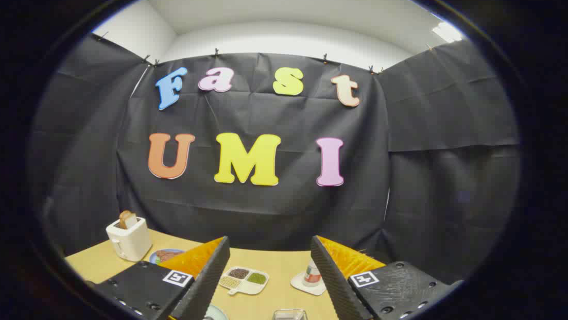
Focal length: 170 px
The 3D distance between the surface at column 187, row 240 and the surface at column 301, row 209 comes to 25.2 in.
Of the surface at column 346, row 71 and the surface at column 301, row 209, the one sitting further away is the surface at column 346, row 71.
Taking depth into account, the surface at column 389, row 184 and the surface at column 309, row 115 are 29.3 in apart.
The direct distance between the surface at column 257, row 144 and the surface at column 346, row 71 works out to 37.0 in.
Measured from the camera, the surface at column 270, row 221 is 32.0 in away.
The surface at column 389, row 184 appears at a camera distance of 37.3 in.
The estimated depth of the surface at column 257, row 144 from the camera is 33.9 in.
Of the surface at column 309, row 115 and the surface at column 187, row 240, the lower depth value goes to the surface at column 187, row 240.
